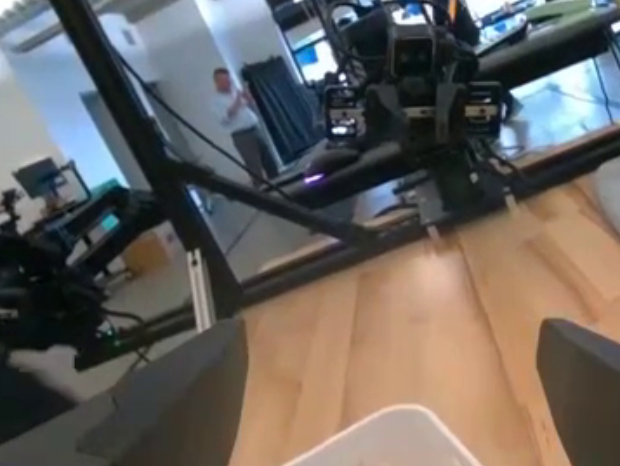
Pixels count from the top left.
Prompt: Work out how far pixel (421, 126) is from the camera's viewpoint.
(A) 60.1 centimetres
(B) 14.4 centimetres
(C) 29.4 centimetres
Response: (A) 60.1 centimetres

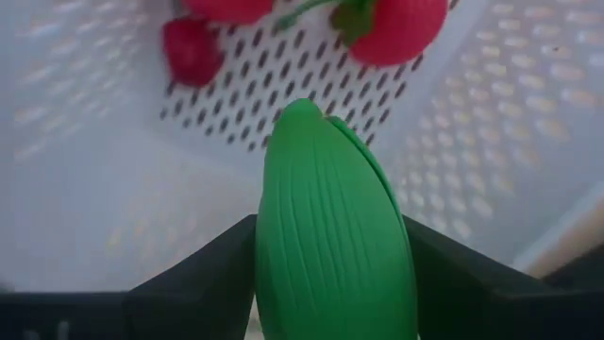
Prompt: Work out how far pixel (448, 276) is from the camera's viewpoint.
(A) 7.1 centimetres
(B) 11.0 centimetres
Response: (A) 7.1 centimetres

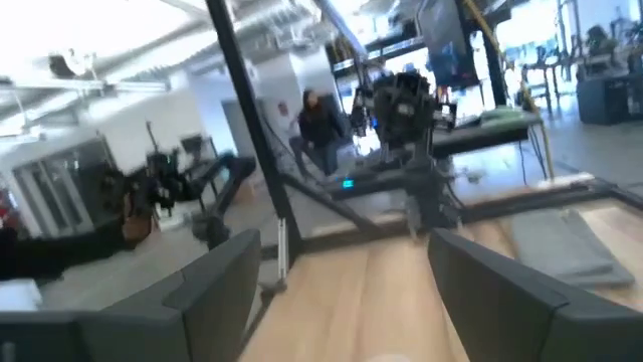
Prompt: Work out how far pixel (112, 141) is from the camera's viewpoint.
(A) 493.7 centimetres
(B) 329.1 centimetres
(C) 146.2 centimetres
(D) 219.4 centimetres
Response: (A) 493.7 centimetres

